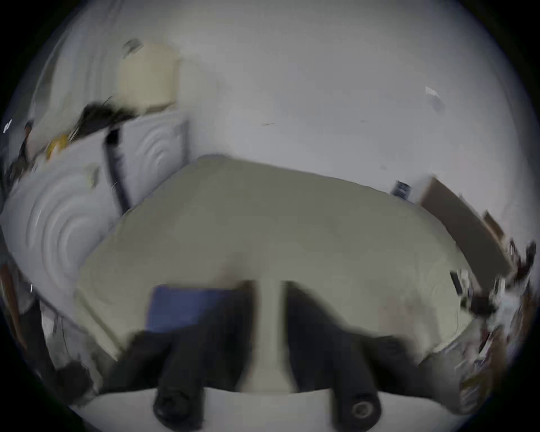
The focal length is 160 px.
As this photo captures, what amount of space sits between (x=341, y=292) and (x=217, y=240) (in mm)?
400

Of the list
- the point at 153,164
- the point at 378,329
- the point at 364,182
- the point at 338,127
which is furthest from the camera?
the point at 364,182

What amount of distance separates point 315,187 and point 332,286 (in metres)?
0.631

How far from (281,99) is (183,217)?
0.931m

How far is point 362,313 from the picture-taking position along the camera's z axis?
33.6 cm

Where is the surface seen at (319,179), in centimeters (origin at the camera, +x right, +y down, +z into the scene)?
(32.9, -25.1, 102.1)

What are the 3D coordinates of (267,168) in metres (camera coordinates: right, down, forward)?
(-0.022, -0.317, 1.021)

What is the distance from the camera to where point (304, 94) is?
32.59 inches

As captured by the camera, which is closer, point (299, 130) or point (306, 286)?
point (306, 286)

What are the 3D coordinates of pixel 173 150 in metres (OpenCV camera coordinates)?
(-0.646, -0.438, 0.877)

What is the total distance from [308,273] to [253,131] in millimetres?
996

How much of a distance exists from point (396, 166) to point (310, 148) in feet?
2.546

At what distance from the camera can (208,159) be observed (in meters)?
1.013

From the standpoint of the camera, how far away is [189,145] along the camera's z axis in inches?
43.70

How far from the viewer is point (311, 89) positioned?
79.8cm

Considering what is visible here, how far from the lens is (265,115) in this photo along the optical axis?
0.946 meters

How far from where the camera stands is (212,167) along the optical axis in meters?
0.910

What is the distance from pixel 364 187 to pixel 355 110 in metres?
0.587

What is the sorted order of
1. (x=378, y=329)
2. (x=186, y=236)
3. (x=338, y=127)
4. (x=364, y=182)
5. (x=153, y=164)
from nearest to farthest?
(x=378, y=329)
(x=186, y=236)
(x=153, y=164)
(x=338, y=127)
(x=364, y=182)

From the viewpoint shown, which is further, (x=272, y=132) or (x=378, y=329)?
(x=272, y=132)

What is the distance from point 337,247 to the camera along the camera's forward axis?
53.0 centimetres

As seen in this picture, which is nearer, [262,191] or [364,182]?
[262,191]

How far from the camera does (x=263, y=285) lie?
0.386m
